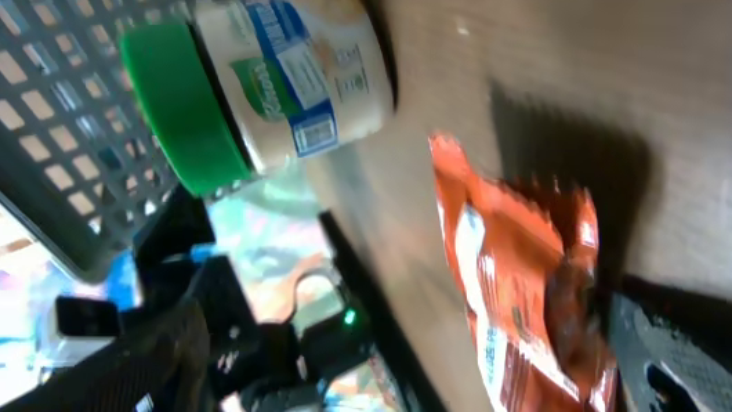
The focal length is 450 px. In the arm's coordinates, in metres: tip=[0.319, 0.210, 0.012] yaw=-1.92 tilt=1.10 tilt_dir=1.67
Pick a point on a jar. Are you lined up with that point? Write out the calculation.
Jar: at (258, 78)
Where the gripper would land if it went straight down: (484, 286)
Error right in the picture ≈ -0.098 m
Error up in the picture ≈ 0.001 m
Picture right, in the arm's axes = (cos(yaw), sin(yaw)) = (cos(-1.92), sin(-1.92)) = (-0.342, -0.940)
Picture up, in the arm's axes = (-sin(yaw), cos(yaw)) = (0.940, -0.342)
Move = error right × picture right + error up × picture up = -0.098 × (-0.342, -0.940) + 0.001 × (0.940, -0.342) = (0.034, 0.092) m
New position = tip + move = (0.319, 0.210) + (0.034, 0.092) = (0.353, 0.302) m
Distance to move = √(0.034² + 0.092²) = 0.098 m
Lined up (within 0.02 m)? 0.098 ≥ 0.02, so no
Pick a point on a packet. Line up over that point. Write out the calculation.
Packet: at (519, 232)
Where the gripper would land if it went straight down: (484, 286)
Error right in the picture ≈ 0.001 m
Error up in the picture ≈ 0.018 m
Picture right, in the arm's axes = (cos(yaw), sin(yaw)) = (cos(-1.92), sin(-1.92)) = (-0.342, -0.940)
Picture up, in the arm's axes = (-sin(yaw), cos(yaw)) = (0.940, -0.342)
Move = error right × picture right + error up × picture up = 0.001 × (-0.342, -0.940) + 0.018 × (0.940, -0.342) = (0.017, -0.007) m
New position = tip + move = (0.319, 0.210) + (0.017, -0.007) = (0.336, 0.203) m
Distance to move = √(0.017² + (-0.007)²) = 0.018 m
Lined up before the move (within 0.02 m)? 0.018 < 0.02, so yes
